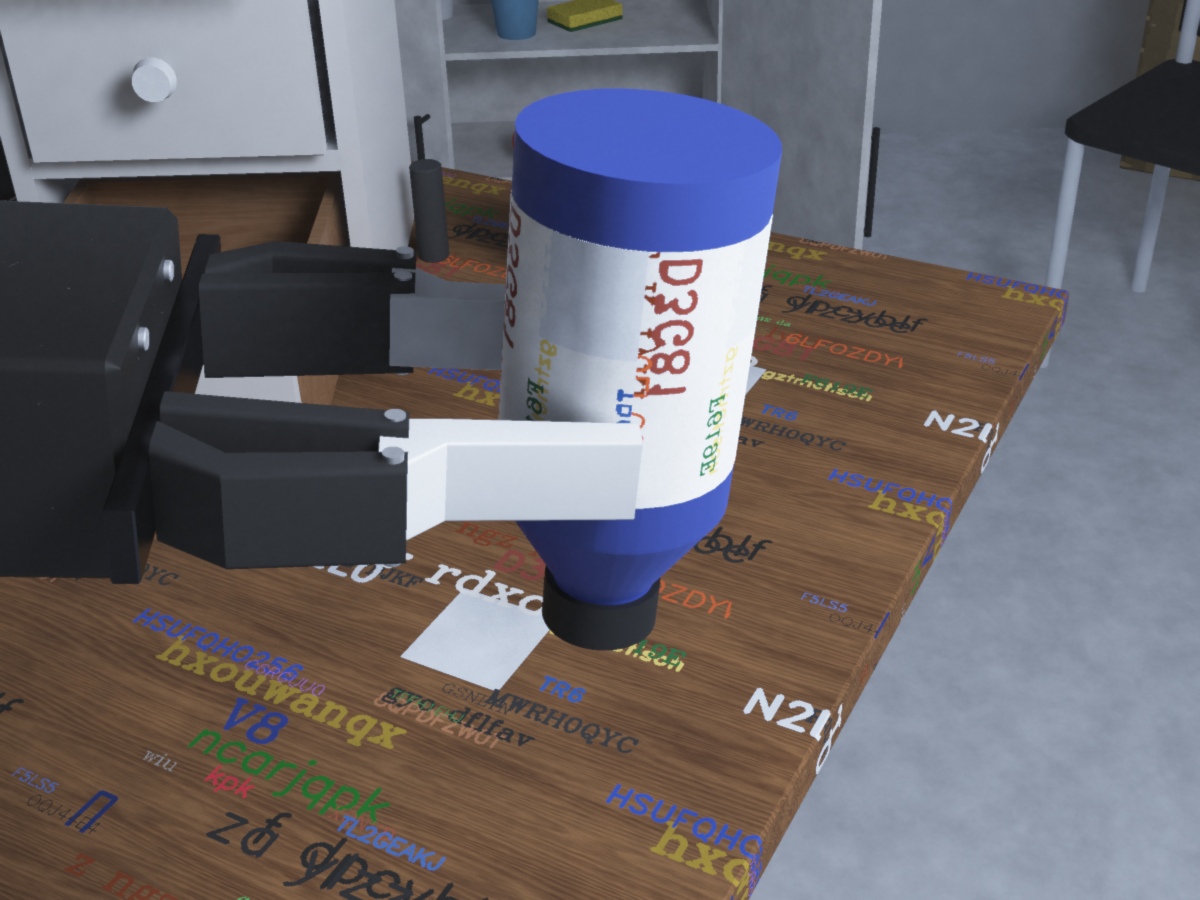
Question: How far away from the viewer does the bottle seen at 634,324 sit? Measure in cm.
Answer: 31.3 centimetres.

Question: Checking: how far is point 389,173 from my camera right now? Measure in cm.
Answer: 113.6 centimetres.

Question: Point 779,832 is how far from the bottle seen at 634,324? Measure in cm.
Answer: 47.2 centimetres.

Question: When you look at this photo, can you tell me which of the two, point 283,189 or point 204,383, is positioned farther away from the camera that took it?
Answer: Point 283,189.

Question: How far into the scene is the cylinder seen at 429,210, counting from the camera? Measure in cm.
Answer: 117.9 centimetres.

Question: Let me know how far beyond point 779,832 point 266,193 sits along the viewing direction. Measure in cm.
Answer: 34.6 centimetres.

Question: Work out how far point 733,275 is from the camera's viewpoint. Measure in cm.
Answer: 31.6 centimetres.

Question: distance the cylinder seen at 429,210 and point 204,383
Measure in cm.
Answer: 35.6 centimetres.

